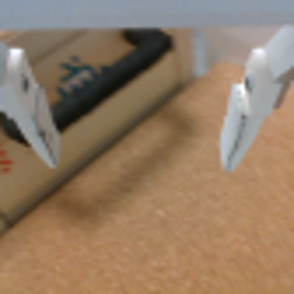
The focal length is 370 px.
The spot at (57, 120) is 14.8 centimeters above the tabletop.
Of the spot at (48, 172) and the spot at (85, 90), the spot at (48, 172) is lower.
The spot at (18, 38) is 20.7 centimeters above the tabletop.
